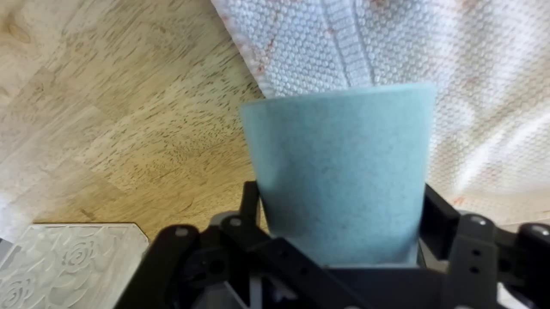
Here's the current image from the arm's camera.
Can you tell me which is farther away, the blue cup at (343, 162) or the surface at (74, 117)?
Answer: the surface at (74, 117)
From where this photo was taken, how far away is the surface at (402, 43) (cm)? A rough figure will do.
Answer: roughly 20 cm
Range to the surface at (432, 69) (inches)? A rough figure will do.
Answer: roughly 8 in
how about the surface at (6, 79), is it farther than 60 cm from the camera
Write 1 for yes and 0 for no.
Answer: 0
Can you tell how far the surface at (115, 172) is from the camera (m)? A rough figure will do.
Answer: roughly 0.33 m
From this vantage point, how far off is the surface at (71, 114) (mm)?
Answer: roughly 276 mm
